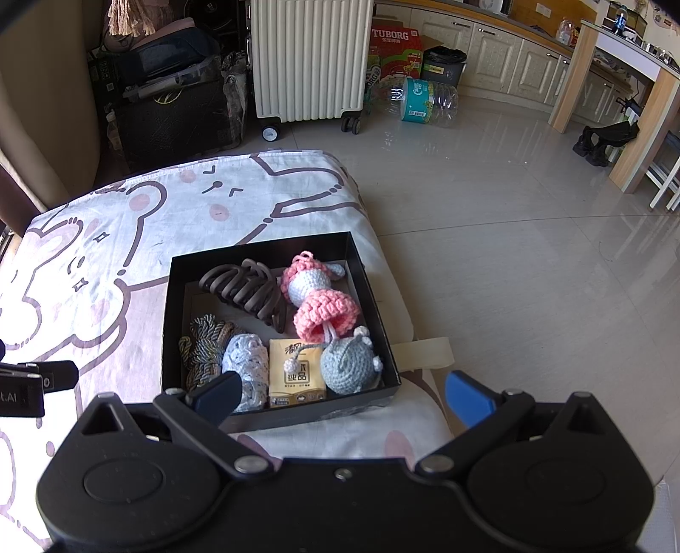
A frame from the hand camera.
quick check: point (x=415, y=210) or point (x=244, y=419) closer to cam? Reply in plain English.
Looks like point (x=244, y=419).

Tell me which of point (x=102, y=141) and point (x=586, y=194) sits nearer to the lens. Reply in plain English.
Point (x=102, y=141) is nearer.

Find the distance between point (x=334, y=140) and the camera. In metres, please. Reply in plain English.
Close to 0.918 m.

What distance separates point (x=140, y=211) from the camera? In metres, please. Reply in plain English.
The depth is 0.446 m.

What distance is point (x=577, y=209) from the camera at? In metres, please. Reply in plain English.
Somewhere near 0.861 m.

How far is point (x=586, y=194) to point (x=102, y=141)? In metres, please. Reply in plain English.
roughly 1.803 m

